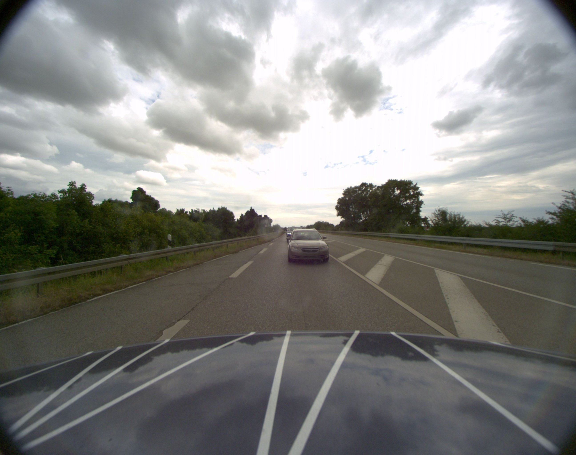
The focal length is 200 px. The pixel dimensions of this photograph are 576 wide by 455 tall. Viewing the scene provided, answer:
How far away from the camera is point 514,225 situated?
12345mm

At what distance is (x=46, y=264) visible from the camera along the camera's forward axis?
11922 millimetres

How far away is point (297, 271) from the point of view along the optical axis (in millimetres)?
7544

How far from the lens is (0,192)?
1124 cm

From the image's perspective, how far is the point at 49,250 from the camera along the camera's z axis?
12387mm

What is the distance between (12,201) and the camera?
39.2ft

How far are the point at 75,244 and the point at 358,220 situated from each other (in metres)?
36.2

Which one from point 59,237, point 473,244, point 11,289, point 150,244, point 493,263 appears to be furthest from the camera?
point 150,244

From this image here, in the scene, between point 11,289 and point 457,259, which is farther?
point 457,259

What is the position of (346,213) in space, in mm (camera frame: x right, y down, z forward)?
(11061, -3070, 39223)

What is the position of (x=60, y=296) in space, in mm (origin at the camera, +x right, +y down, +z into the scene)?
(-5607, 1626, 4956)

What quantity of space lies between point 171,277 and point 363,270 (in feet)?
22.6

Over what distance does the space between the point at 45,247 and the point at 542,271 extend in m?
23.2

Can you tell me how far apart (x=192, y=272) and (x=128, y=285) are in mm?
2180

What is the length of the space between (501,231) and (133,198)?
34.8 meters

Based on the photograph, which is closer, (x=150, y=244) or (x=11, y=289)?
(x=11, y=289)

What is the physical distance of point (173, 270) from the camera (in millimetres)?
7612

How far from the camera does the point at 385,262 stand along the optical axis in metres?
8.69

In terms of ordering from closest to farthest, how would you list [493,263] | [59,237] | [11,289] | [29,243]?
[11,289] → [493,263] → [29,243] → [59,237]

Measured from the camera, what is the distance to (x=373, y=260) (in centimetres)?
945

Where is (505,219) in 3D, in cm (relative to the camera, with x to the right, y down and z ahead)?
(1260, -58, 1179)

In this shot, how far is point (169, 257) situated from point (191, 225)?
22026 millimetres

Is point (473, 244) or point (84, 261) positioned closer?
point (473, 244)
